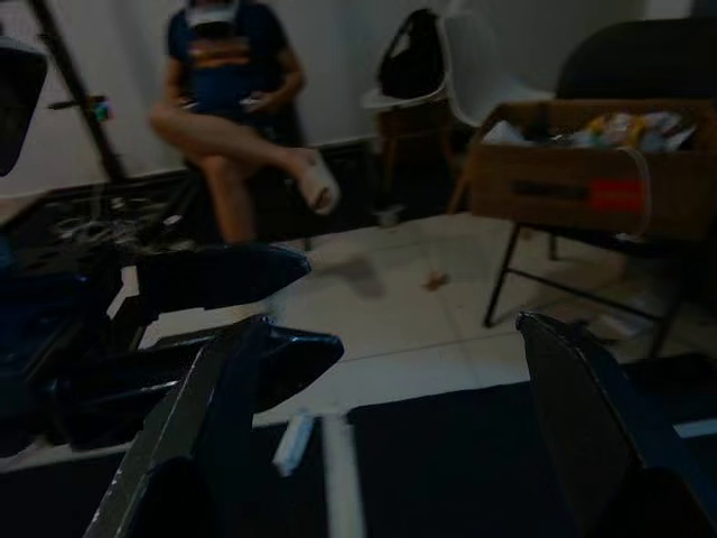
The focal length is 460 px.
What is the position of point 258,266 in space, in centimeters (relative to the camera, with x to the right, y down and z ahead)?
(-4.0, 0.1, 18.1)

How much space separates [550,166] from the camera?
876 mm

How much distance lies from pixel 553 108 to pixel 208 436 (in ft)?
3.83

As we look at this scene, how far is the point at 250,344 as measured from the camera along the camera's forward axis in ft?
0.31

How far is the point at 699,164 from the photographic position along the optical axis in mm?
779

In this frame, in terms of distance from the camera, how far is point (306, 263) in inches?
7.32

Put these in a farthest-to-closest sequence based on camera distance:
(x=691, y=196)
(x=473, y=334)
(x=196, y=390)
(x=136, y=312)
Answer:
1. (x=473, y=334)
2. (x=691, y=196)
3. (x=136, y=312)
4. (x=196, y=390)

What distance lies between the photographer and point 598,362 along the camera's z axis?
0.08m

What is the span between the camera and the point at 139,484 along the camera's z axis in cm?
6.2

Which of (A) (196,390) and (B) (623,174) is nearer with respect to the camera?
(A) (196,390)

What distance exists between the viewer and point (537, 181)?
0.90 m

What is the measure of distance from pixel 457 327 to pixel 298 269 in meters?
1.14

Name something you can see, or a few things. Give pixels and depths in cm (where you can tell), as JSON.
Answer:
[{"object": "chair", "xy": [476, 70]}, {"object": "pale scrap", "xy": [294, 443], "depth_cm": 100.4}]

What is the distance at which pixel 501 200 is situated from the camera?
956 mm

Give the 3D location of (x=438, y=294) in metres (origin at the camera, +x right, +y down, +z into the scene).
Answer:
(0.244, 0.096, 1.399)

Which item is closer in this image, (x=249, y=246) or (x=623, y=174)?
(x=249, y=246)
